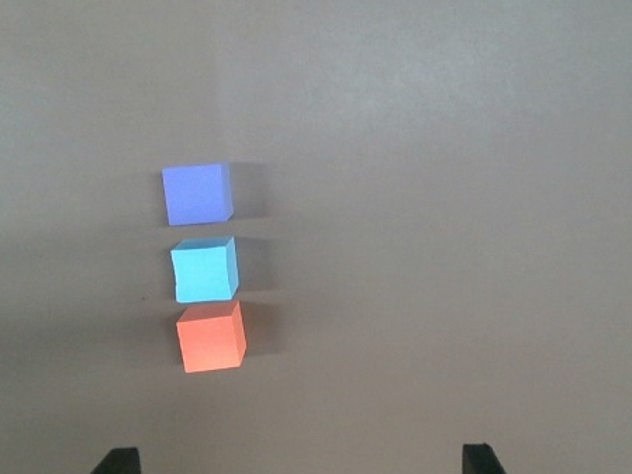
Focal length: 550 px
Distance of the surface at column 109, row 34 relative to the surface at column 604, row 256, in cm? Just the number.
63
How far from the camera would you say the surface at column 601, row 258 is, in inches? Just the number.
26
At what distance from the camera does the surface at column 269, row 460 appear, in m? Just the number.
0.70
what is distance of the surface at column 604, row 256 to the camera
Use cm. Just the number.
65
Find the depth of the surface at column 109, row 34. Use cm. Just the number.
60
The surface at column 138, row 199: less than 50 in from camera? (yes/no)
yes
